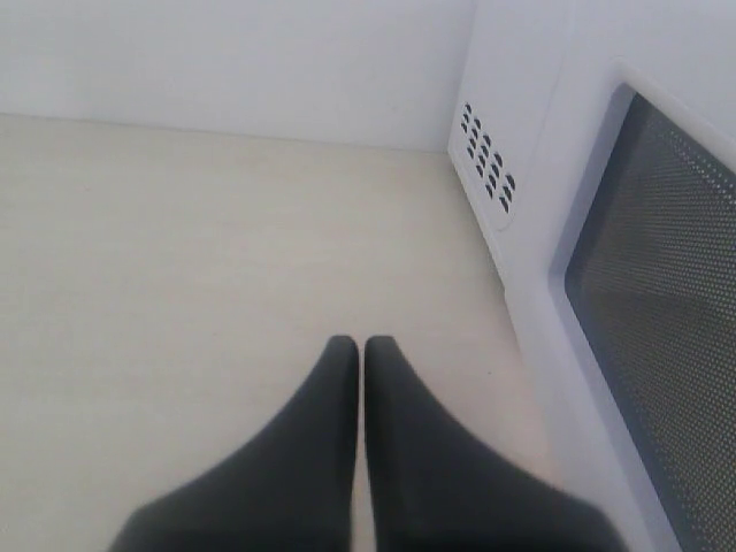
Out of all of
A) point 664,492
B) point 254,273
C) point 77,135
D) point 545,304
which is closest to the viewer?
point 664,492

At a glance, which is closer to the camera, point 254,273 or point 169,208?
point 254,273

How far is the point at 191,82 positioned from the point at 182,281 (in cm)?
28.7

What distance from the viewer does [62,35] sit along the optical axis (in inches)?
23.36

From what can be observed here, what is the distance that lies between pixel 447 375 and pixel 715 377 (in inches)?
7.09

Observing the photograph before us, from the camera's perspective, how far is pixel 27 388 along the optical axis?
0.335m

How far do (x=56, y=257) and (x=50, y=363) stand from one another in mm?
120

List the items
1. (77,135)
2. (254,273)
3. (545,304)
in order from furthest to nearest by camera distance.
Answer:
(77,135), (254,273), (545,304)

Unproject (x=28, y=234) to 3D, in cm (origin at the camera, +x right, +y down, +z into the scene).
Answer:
(-27.4, -1.3, 46.4)

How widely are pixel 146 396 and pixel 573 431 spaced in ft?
0.795

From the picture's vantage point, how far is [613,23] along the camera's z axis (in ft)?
0.982

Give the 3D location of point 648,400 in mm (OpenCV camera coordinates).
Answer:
(127, 67, 256)

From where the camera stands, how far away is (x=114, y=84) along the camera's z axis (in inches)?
24.65

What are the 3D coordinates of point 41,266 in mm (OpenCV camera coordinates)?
(-244, 12, 431)

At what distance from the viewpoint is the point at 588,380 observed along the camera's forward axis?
29.3 centimetres

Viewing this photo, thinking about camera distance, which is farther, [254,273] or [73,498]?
[254,273]

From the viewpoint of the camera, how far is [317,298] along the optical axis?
0.431 metres

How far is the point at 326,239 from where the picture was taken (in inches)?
19.70

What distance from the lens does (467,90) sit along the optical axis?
585 mm

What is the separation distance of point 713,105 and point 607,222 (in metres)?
0.096

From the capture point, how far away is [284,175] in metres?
0.596

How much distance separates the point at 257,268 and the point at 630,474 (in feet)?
0.988

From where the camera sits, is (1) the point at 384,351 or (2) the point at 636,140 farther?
(2) the point at 636,140
